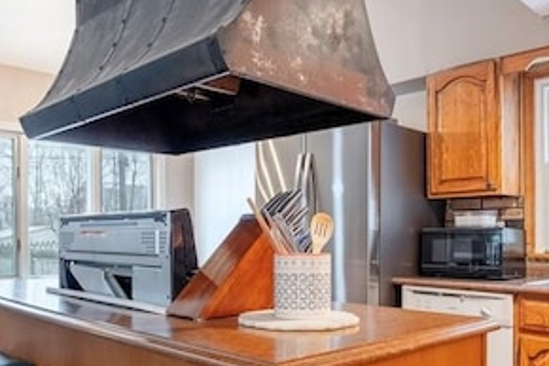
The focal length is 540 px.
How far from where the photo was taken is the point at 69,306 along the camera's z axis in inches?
68.1

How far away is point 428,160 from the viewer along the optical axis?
344 centimetres

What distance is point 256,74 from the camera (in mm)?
1425

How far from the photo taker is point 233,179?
15.9 feet

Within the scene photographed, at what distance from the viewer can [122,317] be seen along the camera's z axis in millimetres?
1483

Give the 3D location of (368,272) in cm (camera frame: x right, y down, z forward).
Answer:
(53, 51, 299)

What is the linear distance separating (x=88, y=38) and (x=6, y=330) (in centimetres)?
124

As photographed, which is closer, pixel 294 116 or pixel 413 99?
pixel 294 116

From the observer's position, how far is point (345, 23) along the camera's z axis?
1.74 meters

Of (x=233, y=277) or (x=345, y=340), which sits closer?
(x=345, y=340)

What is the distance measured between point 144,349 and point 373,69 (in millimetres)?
1106

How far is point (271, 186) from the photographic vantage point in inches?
143

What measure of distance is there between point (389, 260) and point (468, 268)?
46 cm

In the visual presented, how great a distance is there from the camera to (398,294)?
10.0 ft

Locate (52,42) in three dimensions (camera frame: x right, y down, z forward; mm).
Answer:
(-1611, -994, 4072)

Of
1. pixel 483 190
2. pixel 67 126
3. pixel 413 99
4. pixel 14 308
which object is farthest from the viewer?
pixel 413 99

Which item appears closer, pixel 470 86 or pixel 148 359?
pixel 148 359

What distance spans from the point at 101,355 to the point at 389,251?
195 cm

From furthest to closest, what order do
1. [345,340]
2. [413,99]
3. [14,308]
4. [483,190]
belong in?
[413,99] > [483,190] > [14,308] > [345,340]

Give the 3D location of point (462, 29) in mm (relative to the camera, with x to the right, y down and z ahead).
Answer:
(1185, -942, 3463)

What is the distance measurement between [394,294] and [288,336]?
200cm

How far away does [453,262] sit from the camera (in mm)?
3097

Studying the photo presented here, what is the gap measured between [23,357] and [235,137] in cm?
126
